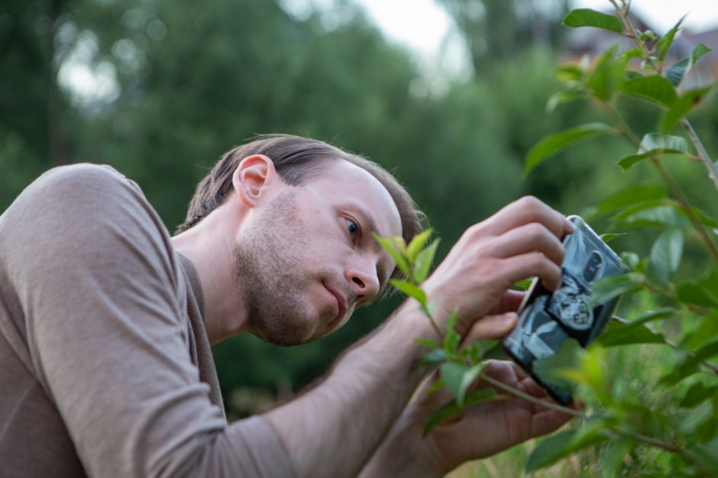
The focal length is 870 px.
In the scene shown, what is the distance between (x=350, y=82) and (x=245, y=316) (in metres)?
18.2

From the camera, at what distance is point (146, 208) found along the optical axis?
1.49 meters

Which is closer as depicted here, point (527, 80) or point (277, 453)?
point (277, 453)

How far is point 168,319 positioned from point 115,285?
0.09 metres

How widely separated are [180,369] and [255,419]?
0.13 meters

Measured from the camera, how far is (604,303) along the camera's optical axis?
48.2 inches

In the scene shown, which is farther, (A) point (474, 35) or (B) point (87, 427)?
(A) point (474, 35)

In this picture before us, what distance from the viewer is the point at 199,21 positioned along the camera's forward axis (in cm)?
1873

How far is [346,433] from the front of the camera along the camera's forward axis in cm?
121

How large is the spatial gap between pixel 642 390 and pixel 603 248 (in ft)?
3.14

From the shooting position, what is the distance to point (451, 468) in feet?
4.96

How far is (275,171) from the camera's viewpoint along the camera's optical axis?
2.27m

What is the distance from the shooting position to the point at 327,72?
63.7ft

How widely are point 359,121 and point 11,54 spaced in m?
7.45

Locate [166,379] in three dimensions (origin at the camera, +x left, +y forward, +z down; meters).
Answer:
(0.27, 1.20, 0.20)

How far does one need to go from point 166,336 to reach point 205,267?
2.61ft

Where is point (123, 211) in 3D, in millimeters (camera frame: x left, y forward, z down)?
(383, 1412, -45)

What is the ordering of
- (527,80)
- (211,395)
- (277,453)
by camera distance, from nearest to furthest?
(277,453) → (211,395) → (527,80)

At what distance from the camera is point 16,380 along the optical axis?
1.43 metres

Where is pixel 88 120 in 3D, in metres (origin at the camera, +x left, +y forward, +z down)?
(5.78, 18.53, -2.54)

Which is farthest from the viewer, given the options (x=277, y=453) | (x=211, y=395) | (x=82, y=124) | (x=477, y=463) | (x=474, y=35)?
(x=474, y=35)

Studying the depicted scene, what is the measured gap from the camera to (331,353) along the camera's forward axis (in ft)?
60.1

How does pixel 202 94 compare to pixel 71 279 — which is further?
pixel 202 94
